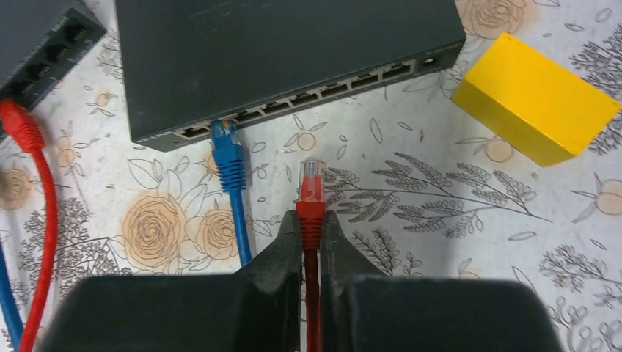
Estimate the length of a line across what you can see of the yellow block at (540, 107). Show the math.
Physical size ≈ 4.9 cm
Opposite edges: (475, 64), (590, 141)
Apparent size = √((590 − 475)² + (141 − 64)²) = 138 px
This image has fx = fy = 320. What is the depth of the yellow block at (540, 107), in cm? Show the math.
Depth = focal length × physical size ÷ apparent size = 320 × 4.9 ÷ 138 = 11.4 cm
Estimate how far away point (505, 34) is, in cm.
12.4
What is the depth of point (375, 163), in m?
0.153
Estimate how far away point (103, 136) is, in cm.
18.8
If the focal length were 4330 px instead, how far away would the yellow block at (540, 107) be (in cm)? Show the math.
Depth = focal length × physical size ÷ apparent size = 4330 × 4.9 ÷ 138 = 153.7 cm
